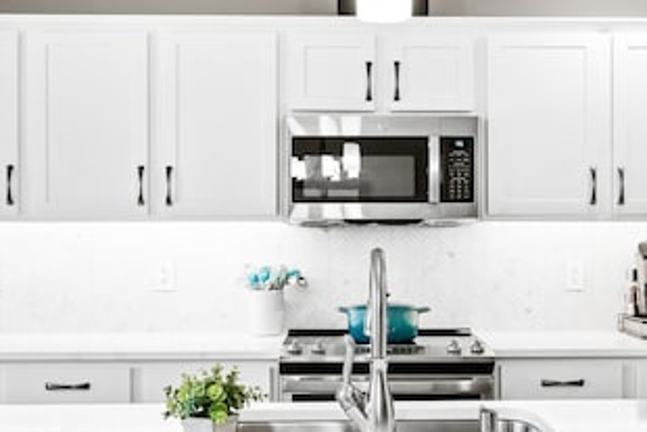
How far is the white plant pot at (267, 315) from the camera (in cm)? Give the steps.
Edge pixels: (267, 289), (267, 336)
True size ~ 19.0 cm
Size in pixels = 336 - 289 = 47 px
Focal length ~ 960 px
Depth = focal length * true size / size in pixels = 960 * 19.0 / 47 = 388.1 cm
